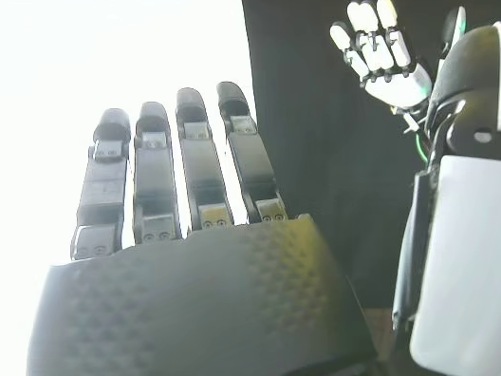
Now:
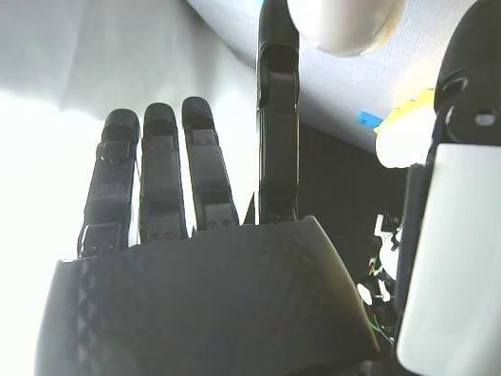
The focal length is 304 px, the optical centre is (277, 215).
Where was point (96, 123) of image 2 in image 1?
[92, 2]
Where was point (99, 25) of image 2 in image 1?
out of view
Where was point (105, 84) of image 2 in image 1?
out of view
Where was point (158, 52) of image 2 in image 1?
out of view
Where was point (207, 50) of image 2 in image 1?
out of view
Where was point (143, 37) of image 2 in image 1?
out of view
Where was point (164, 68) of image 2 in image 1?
out of view
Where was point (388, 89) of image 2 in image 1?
out of view
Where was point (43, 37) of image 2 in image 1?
out of view
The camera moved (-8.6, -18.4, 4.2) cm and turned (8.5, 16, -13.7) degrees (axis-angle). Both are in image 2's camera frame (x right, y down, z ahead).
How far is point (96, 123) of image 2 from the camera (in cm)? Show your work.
Match in image 1: (92, 2)
Lens distortion: too large to triangulate
Estimated depth ≈ 28.5 cm
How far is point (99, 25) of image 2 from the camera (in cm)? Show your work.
Match in image 1: out of view, so can't triangulate
Estimated depth ≈ 24.2 cm
